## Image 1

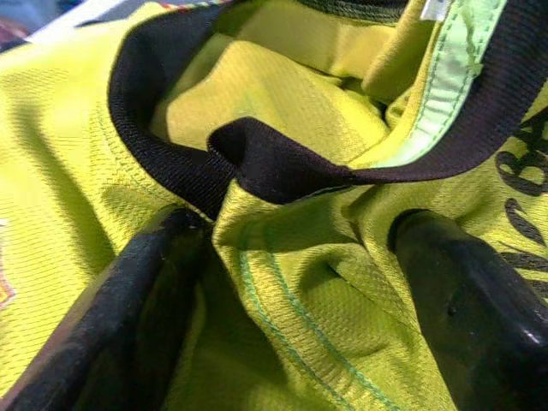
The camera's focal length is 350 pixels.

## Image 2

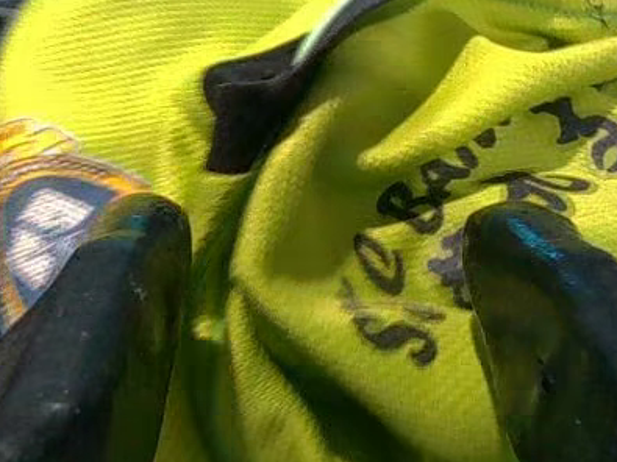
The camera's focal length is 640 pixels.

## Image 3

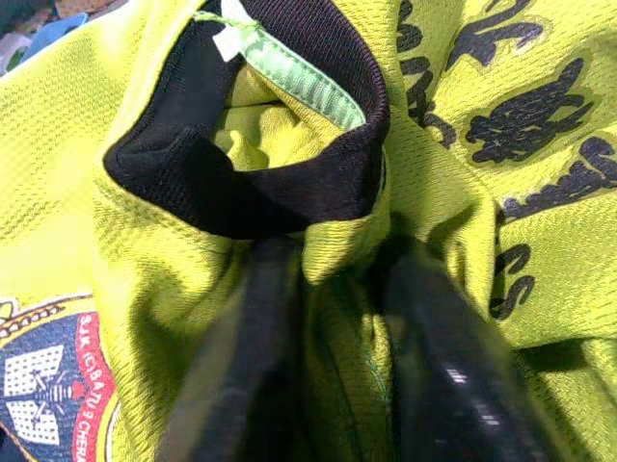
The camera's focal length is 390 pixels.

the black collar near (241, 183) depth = 8.1cm
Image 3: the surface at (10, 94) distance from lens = 9.9cm
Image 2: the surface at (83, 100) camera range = 12.1cm
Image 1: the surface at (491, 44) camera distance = 7.1cm
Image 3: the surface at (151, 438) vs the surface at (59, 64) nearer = the surface at (151, 438)
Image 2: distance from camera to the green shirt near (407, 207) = 13.1cm
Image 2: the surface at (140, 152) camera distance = 11.7cm
